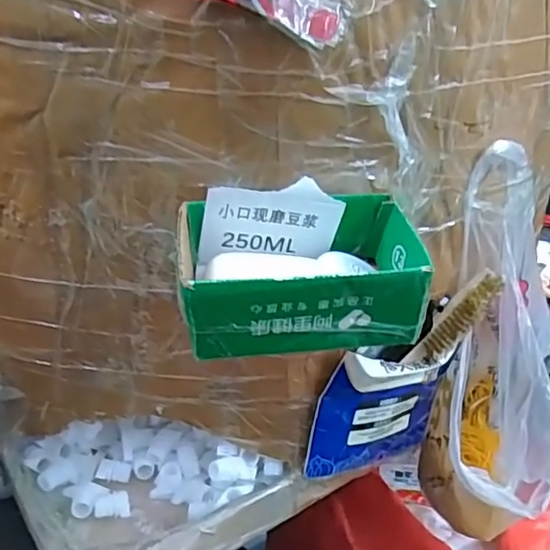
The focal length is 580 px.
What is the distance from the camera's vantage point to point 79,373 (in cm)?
51.2

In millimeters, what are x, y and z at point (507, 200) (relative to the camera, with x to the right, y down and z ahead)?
(208, -67, 521)

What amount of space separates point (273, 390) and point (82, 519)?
20.9 centimetres

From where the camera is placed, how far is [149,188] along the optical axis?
413 millimetres

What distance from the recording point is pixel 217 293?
0.33 meters

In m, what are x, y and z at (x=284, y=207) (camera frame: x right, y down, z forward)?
(0.006, -0.045, 0.389)

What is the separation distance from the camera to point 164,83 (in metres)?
0.37

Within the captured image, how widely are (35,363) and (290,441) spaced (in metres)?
0.24

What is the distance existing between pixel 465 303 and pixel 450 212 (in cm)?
8.6

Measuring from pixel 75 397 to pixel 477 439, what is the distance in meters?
0.40

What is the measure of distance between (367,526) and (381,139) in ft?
1.76

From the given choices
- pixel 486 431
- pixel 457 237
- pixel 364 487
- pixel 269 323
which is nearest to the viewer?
pixel 269 323

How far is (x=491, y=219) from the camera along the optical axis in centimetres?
50.9

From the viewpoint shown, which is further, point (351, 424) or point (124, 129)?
point (351, 424)

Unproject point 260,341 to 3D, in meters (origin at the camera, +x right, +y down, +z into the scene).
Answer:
(-0.009, 0.041, 0.359)

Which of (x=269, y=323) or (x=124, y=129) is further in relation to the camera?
(x=124, y=129)

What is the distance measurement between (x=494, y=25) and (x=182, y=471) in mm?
456

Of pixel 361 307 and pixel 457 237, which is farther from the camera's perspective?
pixel 457 237

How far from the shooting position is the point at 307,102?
380 mm

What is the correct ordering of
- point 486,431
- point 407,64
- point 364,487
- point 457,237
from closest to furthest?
point 407,64 → point 457,237 → point 486,431 → point 364,487

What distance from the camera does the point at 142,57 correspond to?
36.8 cm

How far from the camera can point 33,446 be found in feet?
1.86

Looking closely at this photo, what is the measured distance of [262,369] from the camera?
1.590ft
